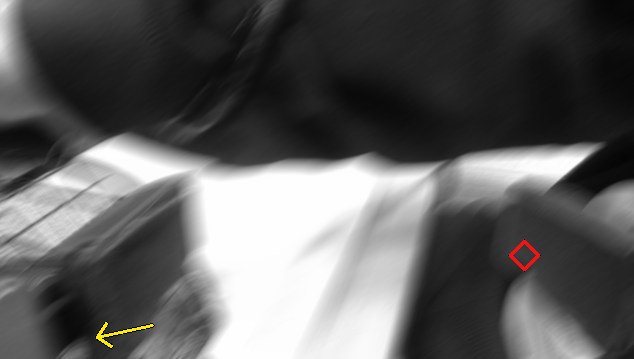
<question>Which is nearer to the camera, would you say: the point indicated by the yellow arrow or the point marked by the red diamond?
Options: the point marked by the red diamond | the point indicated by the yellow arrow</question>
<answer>the point indicated by the yellow arrow</answer>
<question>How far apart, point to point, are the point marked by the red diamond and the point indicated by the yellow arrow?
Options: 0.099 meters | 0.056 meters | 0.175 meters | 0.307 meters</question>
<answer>0.099 meters</answer>
